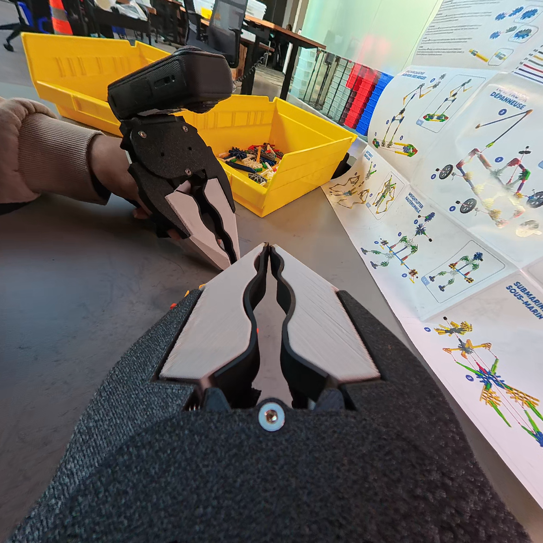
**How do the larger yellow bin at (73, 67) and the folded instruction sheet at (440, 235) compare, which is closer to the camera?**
The folded instruction sheet, it seems.

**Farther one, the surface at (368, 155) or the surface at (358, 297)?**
The surface at (368, 155) sits farther back.

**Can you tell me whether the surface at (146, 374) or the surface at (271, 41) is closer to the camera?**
Looks like the surface at (146, 374).

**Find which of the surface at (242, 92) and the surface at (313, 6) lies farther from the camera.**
The surface at (313, 6) is more distant.

